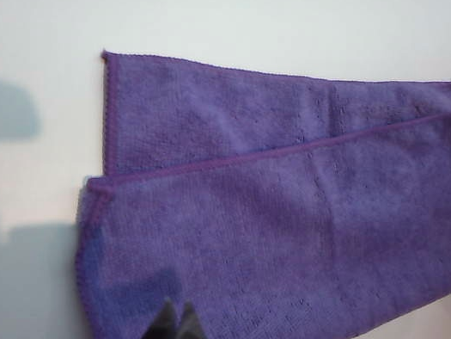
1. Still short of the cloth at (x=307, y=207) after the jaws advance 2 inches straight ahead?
yes
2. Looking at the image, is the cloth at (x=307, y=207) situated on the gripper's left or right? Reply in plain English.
To grasp the cloth at (x=307, y=207), the jaws have to slide right.
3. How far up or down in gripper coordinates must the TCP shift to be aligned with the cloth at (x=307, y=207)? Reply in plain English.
The gripper's vertical error to the cloth at (x=307, y=207), expressed in its own frame, is 2.3 inches down.
